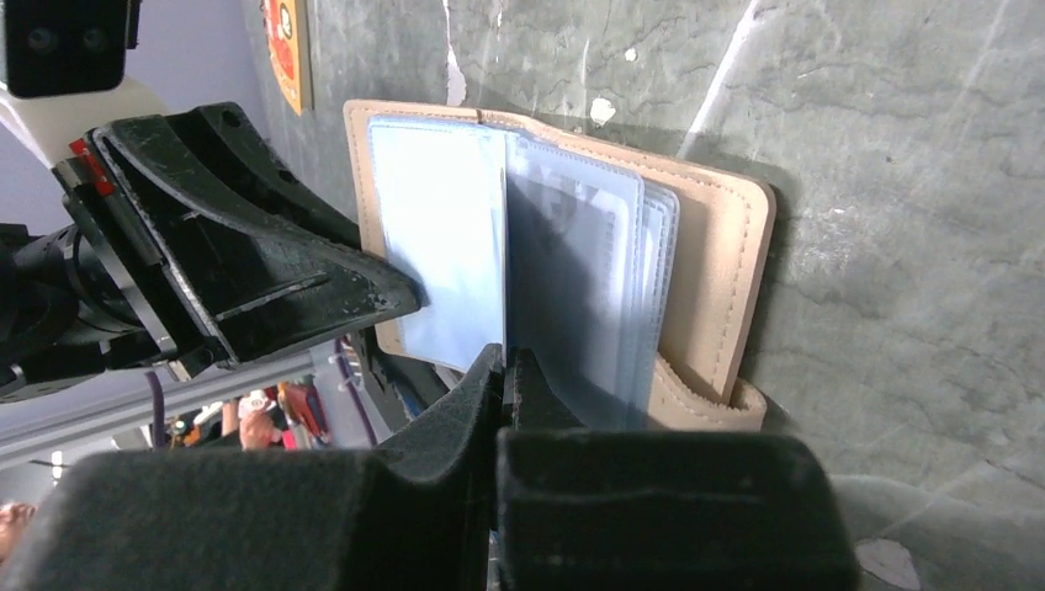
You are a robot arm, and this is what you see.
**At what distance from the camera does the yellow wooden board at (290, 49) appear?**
around 14.2 in

